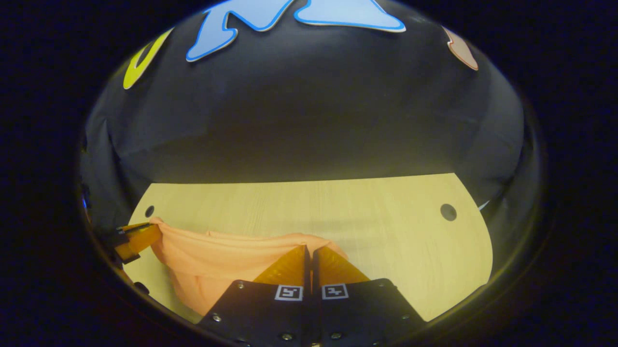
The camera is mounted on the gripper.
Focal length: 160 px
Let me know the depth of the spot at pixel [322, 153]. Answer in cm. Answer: 33.4 centimeters
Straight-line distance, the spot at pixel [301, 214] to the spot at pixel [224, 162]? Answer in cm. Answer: 23.3 centimeters
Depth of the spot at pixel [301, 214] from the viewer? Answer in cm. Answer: 32.1 centimeters
